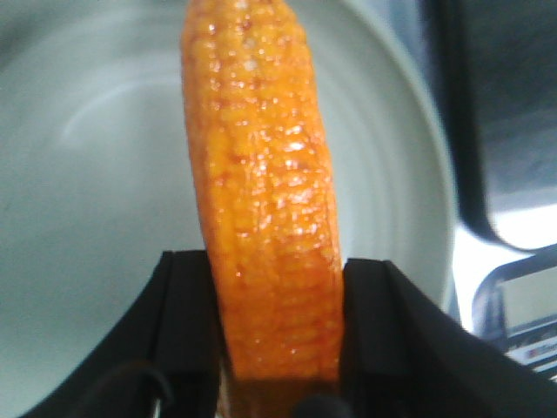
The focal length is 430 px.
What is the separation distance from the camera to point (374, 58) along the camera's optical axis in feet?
0.507

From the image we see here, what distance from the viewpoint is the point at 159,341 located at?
0.267 feet

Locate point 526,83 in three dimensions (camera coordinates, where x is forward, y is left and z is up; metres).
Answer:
(0.152, -0.088, 0.038)

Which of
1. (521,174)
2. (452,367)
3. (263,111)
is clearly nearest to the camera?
(452,367)

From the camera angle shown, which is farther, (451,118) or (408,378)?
(451,118)

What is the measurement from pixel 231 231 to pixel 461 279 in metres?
0.112

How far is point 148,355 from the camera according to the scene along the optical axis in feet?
0.256

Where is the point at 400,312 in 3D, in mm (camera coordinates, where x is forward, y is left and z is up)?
(90, -26, -26)

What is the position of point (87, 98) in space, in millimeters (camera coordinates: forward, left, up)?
(156, 70, 33)

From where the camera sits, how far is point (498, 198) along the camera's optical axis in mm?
151

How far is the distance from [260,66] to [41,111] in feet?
0.327

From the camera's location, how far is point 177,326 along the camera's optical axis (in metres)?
0.085

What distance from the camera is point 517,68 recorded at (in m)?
0.152

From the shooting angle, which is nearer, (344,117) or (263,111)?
(263,111)

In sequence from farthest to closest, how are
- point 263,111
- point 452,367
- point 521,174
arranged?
point 521,174 > point 263,111 > point 452,367

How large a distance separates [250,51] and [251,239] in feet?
0.133

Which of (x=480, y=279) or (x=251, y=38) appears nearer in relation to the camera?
(x=251, y=38)

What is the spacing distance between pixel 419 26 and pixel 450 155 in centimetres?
5.0

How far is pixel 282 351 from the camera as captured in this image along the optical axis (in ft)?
0.304

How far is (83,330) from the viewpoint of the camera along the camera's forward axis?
0.157 metres

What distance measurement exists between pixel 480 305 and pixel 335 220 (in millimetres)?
98

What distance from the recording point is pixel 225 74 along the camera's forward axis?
92 mm

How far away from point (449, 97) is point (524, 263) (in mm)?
72
